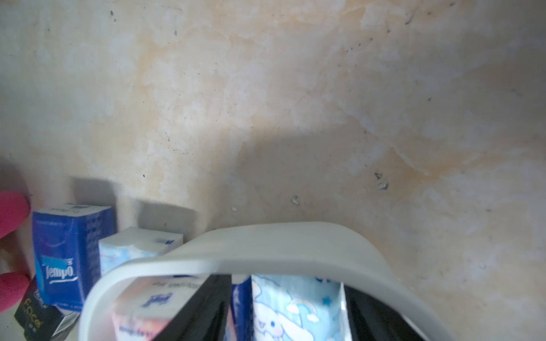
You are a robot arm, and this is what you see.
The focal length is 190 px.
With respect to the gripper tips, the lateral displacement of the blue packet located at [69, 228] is 15.0 cm left.
